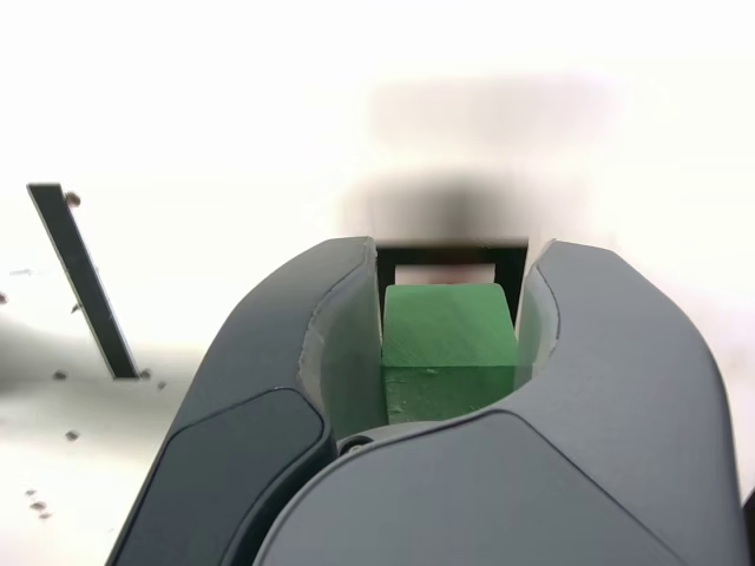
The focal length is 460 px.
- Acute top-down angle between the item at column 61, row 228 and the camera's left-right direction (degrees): 87
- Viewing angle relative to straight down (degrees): 32
